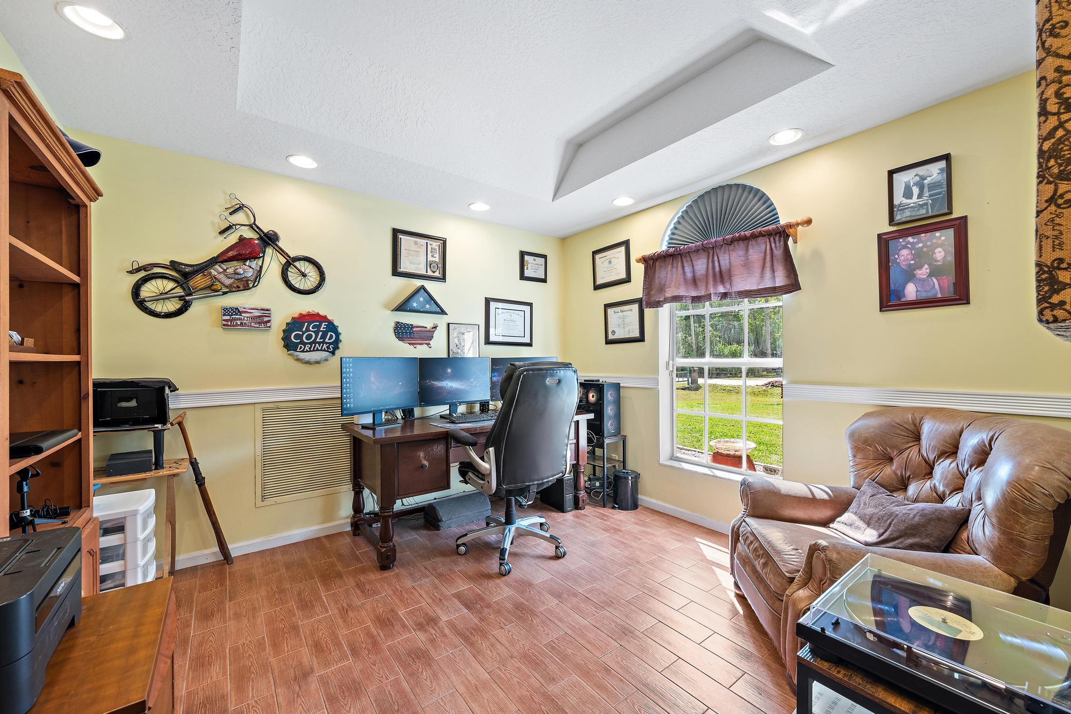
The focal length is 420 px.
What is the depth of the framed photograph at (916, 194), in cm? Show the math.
Edges: (949, 154), (888, 224)
Real span ≈ 46.3 cm
Span in the image = √((949 - 888)² + (224 - 154)²) = 93 px
Depth = focal length · real span / span in the image = 420 · 46.3 / 93 = 209.1 cm
